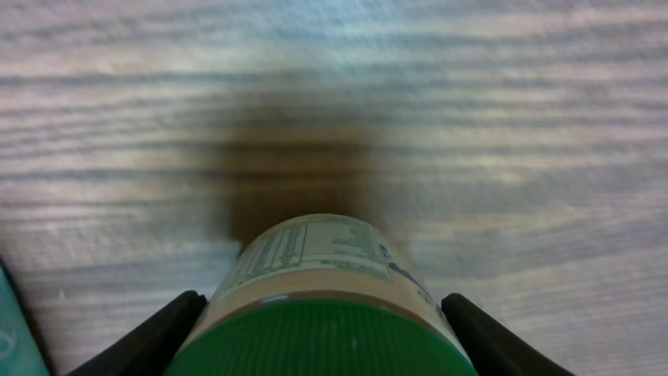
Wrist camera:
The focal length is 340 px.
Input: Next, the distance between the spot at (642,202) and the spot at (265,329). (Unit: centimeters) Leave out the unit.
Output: 14.1
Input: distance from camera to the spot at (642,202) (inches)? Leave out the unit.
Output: 4.8
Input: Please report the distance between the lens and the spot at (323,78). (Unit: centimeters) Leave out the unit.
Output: 11.0
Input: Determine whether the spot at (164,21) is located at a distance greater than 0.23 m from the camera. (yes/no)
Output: No.
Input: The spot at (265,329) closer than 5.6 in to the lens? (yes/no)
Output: Yes.
